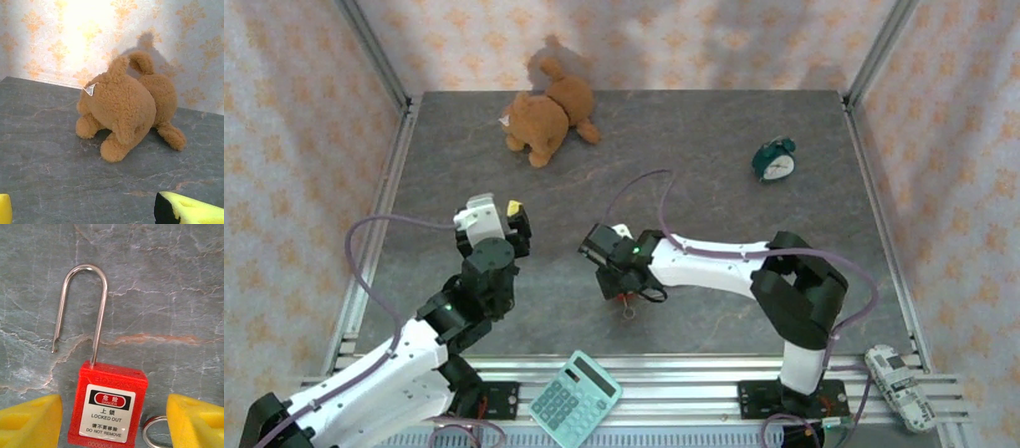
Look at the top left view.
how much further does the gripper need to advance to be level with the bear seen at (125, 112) 26.3 centimetres.
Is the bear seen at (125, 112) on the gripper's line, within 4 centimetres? No.
